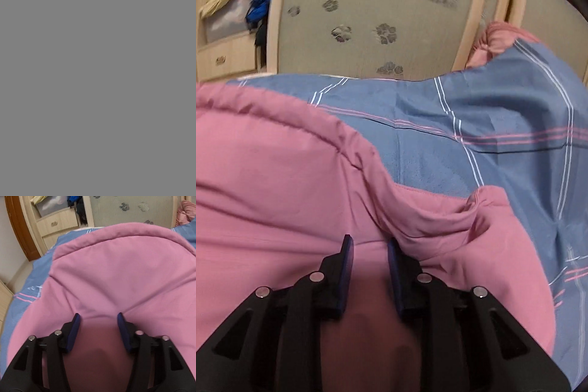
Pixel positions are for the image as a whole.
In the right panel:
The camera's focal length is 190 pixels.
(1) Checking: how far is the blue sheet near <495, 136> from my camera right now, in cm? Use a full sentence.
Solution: From the viewpoint of this photo, the blue sheet near <495, 136> is 35.2 centimeters away.
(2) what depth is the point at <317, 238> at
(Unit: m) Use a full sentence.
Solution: Seen from the camera, the point at <317, 238> lies at a depth of 0.113 meters.
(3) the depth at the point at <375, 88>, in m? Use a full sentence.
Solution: The point at <375, 88> appears at a camera distance of 0.433 meters.
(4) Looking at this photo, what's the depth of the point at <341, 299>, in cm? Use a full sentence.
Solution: From the viewpoint of this photo, the point at <341, 299> is 6.5 centimeters away.
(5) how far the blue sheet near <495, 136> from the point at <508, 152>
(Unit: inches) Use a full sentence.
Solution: A straight line from the blue sheet near <495, 136> to the point at <508, 152> would be 1.7 inches long.
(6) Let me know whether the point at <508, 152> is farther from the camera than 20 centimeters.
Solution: yep
